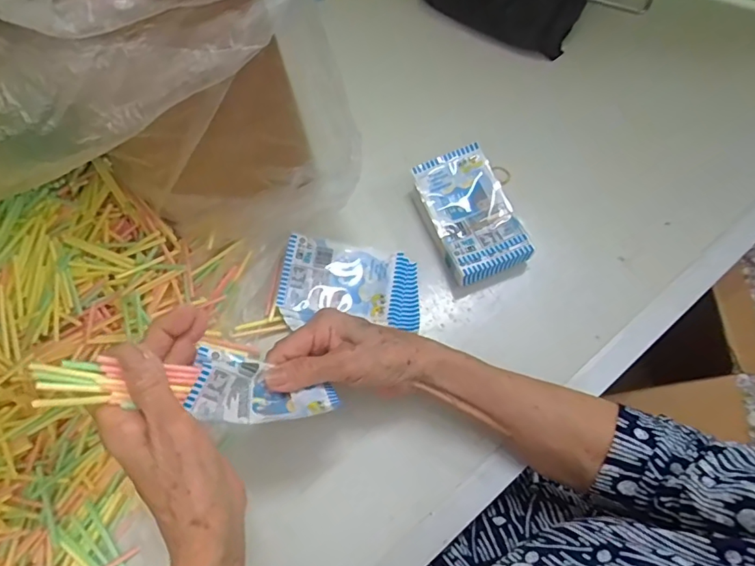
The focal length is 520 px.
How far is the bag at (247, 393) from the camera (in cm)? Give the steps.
Endpoints: (195, 363), (339, 406)
True size ≈ 10.1 cm
Apparent size = √((339 - 195)² + (406 - 363)²) = 150 px
Distance = focal length × true size / apparent size = 520 × 10.1 / 150 = 35.0 cm
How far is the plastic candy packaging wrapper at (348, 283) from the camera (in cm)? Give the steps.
Endpoints: (278, 282), (417, 284)
True size ≈ 12.4 cm
Apparent size = √((417 - 278)² + (284 - 282)²) = 139 px
Distance = focal length × true size / apparent size = 520 × 12.4 / 139 = 46.4 cm
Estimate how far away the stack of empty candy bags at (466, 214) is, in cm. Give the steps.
Endpoints: (443, 154), (500, 273)
True size ≈ 12.0 cm
Apparent size = √((500 - 443)² + (273 - 154)²) = 132 px
Distance = focal length × true size / apparent size = 520 × 12.0 / 132 = 47.3 cm
